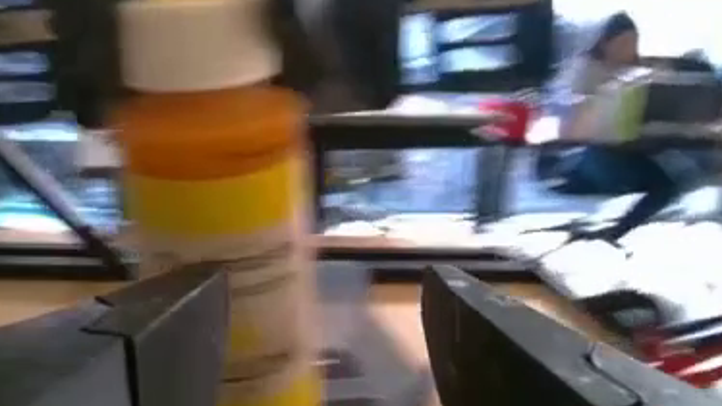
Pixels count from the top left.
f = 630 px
The distance between the lens and the surface at (269, 130) is 10.5 cm.
Measured from the camera, the surface at (593, 14) is 347.4 cm away.
In camera coordinates, the surface at (350, 2) has a depth of 15.6 cm.
Looking through the camera, the surface at (568, 337) is about 8.1 cm away.
From where the picture was taken, the surface at (76, 101) is about 16.4 cm away.
A straight line from the surface at (688, 198) to the surface at (76, 101) would be 318.1 cm long.
